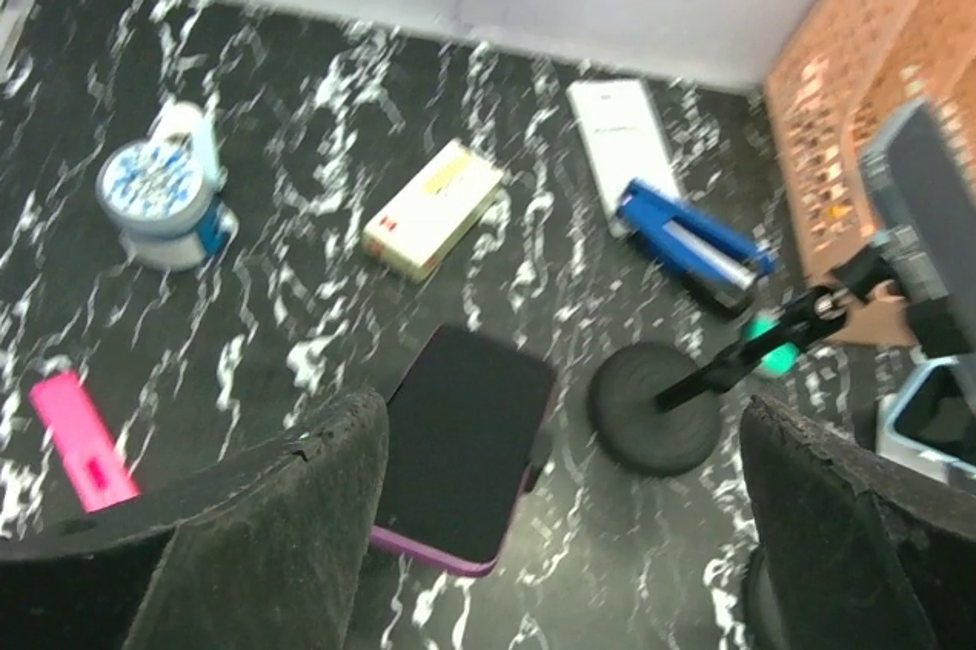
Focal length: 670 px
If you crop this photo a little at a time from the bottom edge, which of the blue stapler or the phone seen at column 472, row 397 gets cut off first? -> the phone
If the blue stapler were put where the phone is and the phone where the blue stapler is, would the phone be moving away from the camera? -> yes
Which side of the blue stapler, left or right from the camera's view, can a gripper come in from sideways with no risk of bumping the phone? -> right
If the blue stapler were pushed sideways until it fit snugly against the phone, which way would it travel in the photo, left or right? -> left
